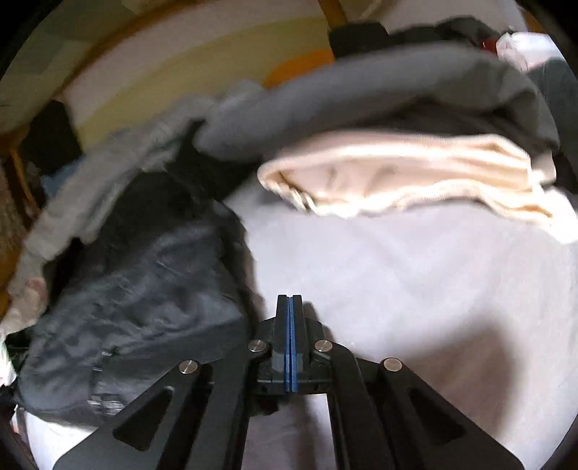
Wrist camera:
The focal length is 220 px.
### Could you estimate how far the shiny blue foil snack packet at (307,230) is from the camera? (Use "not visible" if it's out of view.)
not visible

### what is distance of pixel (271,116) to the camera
It's roughly 162 mm from the lens.

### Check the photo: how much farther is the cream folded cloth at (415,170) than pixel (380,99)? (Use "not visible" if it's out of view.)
By about 33 mm.

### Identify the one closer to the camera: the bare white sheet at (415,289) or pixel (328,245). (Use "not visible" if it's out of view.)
It looks like the bare white sheet at (415,289) is nearer.

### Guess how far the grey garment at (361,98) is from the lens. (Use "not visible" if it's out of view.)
128 mm from the camera.

